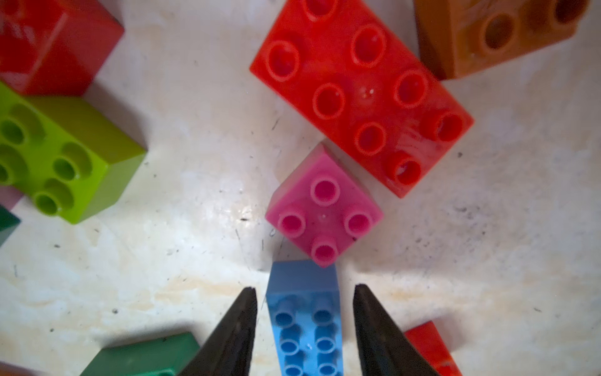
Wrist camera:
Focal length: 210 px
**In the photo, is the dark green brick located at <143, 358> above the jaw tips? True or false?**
False.

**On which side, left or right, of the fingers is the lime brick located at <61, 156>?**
It's left for the lime brick located at <61, 156>.

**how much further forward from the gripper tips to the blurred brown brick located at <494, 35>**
It's 6 millimetres.

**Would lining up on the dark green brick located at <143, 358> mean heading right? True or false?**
false

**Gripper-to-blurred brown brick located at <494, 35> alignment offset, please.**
Just 52 millimetres right and 96 millimetres up.

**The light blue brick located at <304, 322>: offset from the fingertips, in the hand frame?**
The move is 0 millimetres right, 1 millimetre down and 7 millimetres back.

